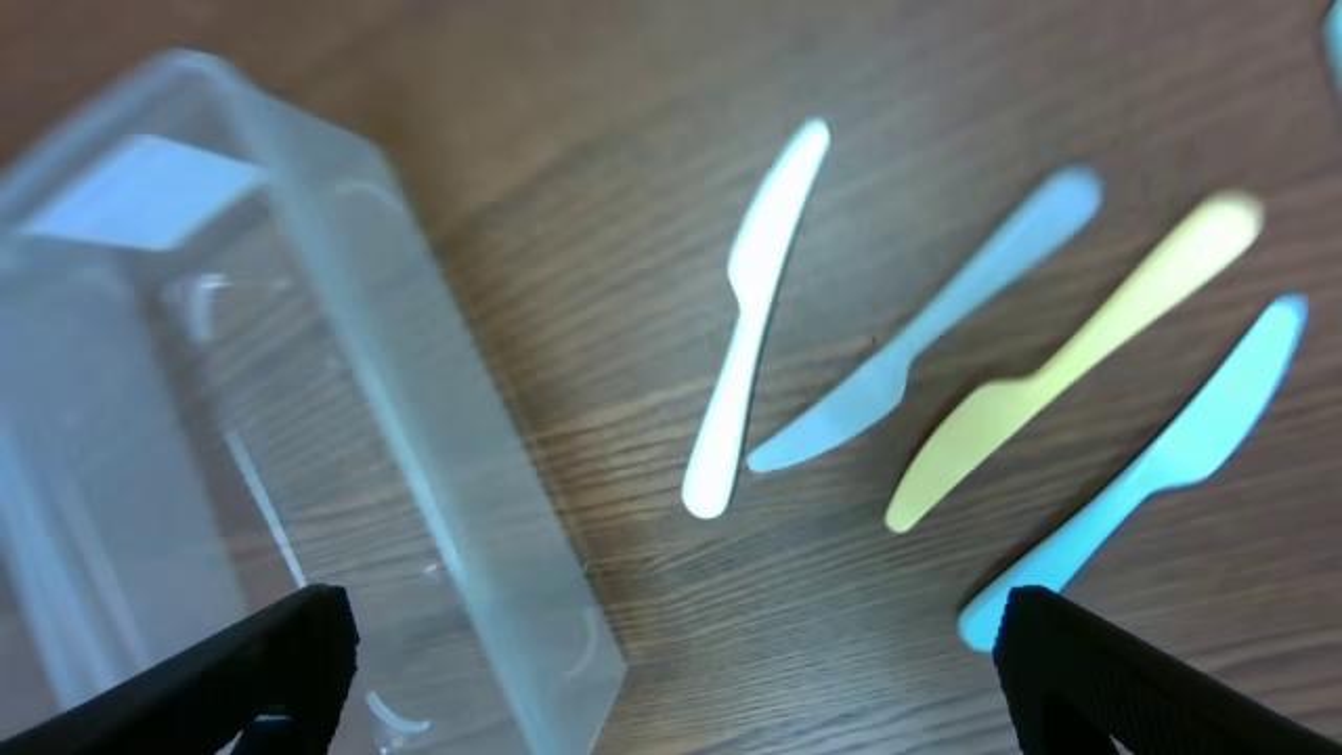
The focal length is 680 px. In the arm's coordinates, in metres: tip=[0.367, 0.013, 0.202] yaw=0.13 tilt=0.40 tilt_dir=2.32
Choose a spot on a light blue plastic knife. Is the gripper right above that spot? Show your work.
Light blue plastic knife: at (1196, 443)
Spot straight below the gripper: (783, 407)
Error right in the image: about 0.156 m
Error up in the image: about -0.007 m
Image right, in the arm's axes = (cos(yaw), sin(yaw)) = (cos(0.13), sin(0.13)) = (0.992, 0.130)
Image up, in the arm's axes = (-sin(yaw), cos(yaw)) = (-0.130, 0.992)
Move = error right * image right + error up * image up = 0.156 * (0.992, 0.130) + (-0.007) * (-0.130, 0.992) = (0.156, 0.013) m
Goal = tip + move = (0.367, 0.013) + (0.156, 0.013) = (0.523, 0.026) m
Length of the move = sqrt(0.156^2 + 0.013^2) = 0.157 m
Lined up (within 0.02 m)? 0.157 >= 0.02, so no
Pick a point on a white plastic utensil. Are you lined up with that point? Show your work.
White plastic utensil: at (762, 244)
Spot straight below the gripper: (783, 407)
Error right in the image: about -0.011 m
Error up in the image: about 0.071 m
Image right, in the arm's axes = (cos(yaw), sin(yaw)) = (cos(0.13), sin(0.13)) = (0.992, 0.130)
Image up, in the arm's axes = (-sin(yaw), cos(yaw)) = (-0.130, 0.992)
Move = error right * image right + error up * image up = -0.011 * (0.992, 0.130) + 0.071 * (-0.130, 0.992) = (-0.020, 0.069) m
Goal = tip + move = (0.367, 0.013) + (-0.020, 0.069) = (0.347, 0.082) m
Length of the move = sqrt((-0.020)^2 + 0.069^2) = 0.072 m
Lined up (within 0.02 m)? 0.072 >= 0.02, so no
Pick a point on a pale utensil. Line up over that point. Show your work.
Pale utensil: at (1208, 240)
Spot straight below the gripper: (783, 407)
Error right in the image: about 0.155 m
Error up in the image: about 0.069 m
Image right, in the arm's axes = (cos(yaw), sin(yaw)) = (cos(0.13), sin(0.13)) = (0.992, 0.130)
Image up, in the arm's axes = (-sin(yaw), cos(yaw)) = (-0.130, 0.992)
Move = error right * image right + error up * image up = 0.155 * (0.992, 0.130) + 0.069 * (-0.130, 0.992) = (0.145, 0.089) m
Goal = tip + move = (0.367, 0.013) + (0.145, 0.089) = (0.512, 0.102) m
Length of the move = sqrt(0.145^2 + 0.089^2) = 0.170 m
Lined up before the move (within 0.02 m)? 0.170 >= 0.02, so no
